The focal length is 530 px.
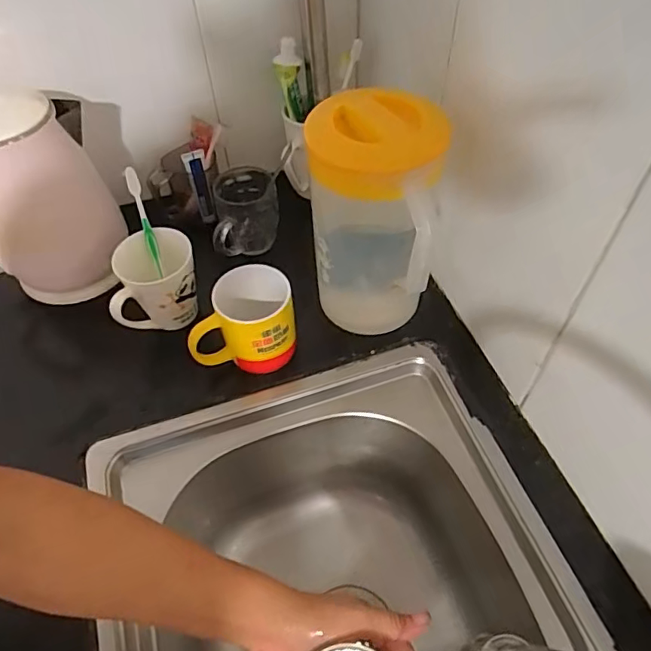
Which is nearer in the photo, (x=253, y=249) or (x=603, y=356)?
(x=603, y=356)

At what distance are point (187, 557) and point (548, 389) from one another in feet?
1.14

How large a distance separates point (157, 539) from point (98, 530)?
0.04 metres

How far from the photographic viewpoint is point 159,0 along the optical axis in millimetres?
771

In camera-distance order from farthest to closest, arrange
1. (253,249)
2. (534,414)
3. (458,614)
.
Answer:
(253,249) → (458,614) → (534,414)

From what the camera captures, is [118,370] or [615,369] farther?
[118,370]

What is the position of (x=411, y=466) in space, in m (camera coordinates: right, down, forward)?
(0.104, 0.170, 0.635)

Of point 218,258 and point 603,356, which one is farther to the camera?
point 218,258

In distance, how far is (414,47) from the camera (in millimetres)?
710

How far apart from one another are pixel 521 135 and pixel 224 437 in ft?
1.31

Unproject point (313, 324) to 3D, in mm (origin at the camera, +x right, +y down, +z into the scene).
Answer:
(-17, -2, 735)

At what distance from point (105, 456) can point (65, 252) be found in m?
0.23

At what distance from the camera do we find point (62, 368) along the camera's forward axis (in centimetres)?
83.3

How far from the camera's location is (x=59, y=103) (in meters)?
0.56

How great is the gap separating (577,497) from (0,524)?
0.46 metres

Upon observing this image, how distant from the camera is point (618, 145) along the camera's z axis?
338mm

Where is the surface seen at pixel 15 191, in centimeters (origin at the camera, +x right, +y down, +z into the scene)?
(-32.2, -13.9, 54.7)

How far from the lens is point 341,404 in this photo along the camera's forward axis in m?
0.57

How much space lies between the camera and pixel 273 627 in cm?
37.5

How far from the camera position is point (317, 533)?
0.66 meters

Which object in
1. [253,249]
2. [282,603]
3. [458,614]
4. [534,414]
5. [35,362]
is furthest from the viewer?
[35,362]

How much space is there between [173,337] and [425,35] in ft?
1.89

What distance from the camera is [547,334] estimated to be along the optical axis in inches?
18.54
